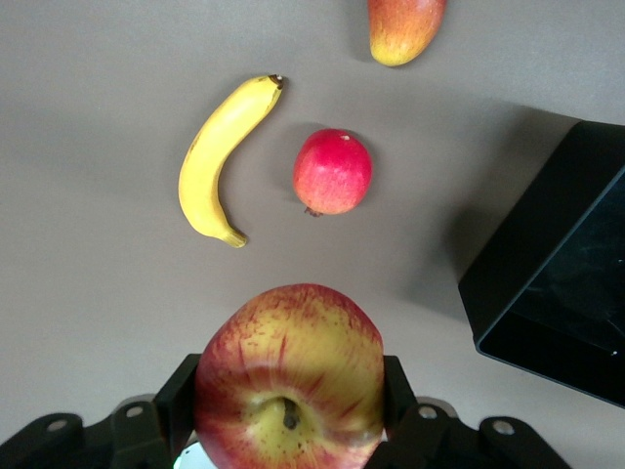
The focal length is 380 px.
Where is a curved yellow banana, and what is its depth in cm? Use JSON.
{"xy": [218, 157], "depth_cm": 36.9}
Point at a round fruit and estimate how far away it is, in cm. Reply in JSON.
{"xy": [331, 171], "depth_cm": 33.4}
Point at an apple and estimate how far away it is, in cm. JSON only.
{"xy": [291, 376], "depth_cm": 12.2}
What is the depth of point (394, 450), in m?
0.087
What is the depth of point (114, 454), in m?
0.087
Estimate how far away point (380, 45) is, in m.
0.315
